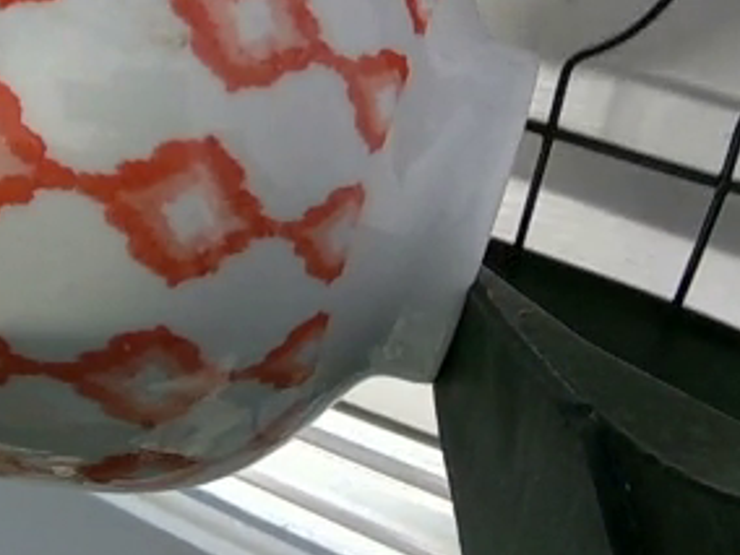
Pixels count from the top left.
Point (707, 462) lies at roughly 80 millimetres from the camera.
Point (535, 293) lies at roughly 268 millimetres from the camera.
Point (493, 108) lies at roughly 123 millimetres from the camera.
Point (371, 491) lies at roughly 340 millimetres from the camera.
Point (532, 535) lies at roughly 104 millimetres from the camera.
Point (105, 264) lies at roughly 98 millimetres from the camera.
